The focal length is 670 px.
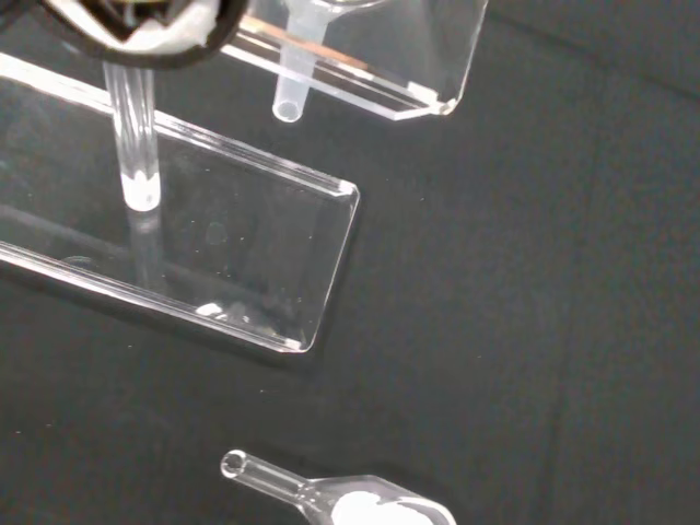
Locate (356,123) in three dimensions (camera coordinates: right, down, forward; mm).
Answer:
(2, -79, 375)

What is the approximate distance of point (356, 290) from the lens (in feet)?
1.106

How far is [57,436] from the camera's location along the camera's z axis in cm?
28.0

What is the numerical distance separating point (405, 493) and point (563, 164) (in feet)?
0.716

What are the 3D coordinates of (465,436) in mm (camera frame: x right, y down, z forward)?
(54, 84, 322)

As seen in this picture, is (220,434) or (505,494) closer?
(220,434)

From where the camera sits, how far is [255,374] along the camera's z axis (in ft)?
1.013

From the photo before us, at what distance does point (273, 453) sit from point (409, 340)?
86 mm

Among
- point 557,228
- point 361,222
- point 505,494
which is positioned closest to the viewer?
point 505,494

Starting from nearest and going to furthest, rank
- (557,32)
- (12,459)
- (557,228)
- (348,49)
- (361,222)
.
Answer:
(348,49) < (12,459) < (361,222) < (557,228) < (557,32)

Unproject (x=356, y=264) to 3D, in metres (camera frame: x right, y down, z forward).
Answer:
(0.001, 0.000, 0.342)

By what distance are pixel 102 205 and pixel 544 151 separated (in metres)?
0.249

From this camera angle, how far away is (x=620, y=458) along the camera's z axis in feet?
1.109

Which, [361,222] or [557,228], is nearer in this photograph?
[361,222]

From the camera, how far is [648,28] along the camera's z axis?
462 mm

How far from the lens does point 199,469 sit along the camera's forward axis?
0.288 metres

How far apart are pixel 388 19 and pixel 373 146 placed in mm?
211

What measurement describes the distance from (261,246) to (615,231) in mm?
206

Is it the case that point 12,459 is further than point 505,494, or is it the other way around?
point 505,494

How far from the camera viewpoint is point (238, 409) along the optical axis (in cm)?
30.1

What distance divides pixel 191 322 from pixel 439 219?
14.3 cm

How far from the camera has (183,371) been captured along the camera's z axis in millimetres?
302

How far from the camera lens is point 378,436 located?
312 millimetres
